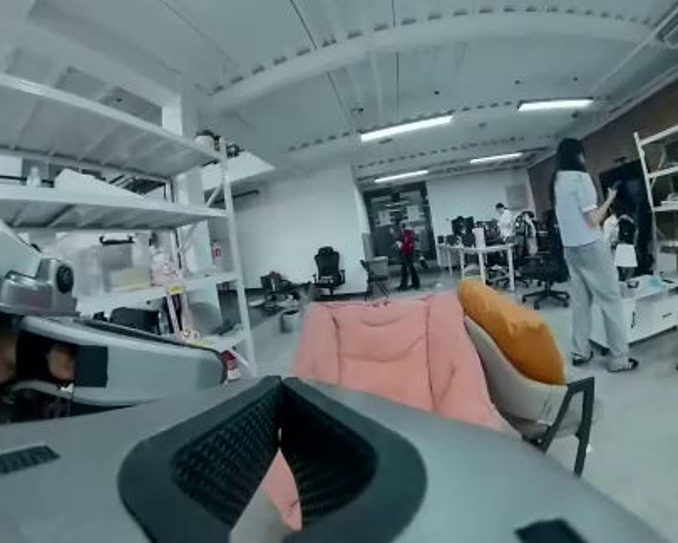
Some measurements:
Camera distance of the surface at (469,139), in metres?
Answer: 4.70 m from the camera.
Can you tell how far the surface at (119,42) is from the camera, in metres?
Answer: It's roughly 0.99 m from the lens.
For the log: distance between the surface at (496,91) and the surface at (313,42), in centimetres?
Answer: I'd say 280 cm.
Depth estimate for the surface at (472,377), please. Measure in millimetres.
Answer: 721 mm, roughly.
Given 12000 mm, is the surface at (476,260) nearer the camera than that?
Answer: Yes.
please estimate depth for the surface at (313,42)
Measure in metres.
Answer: Around 1.75 m.
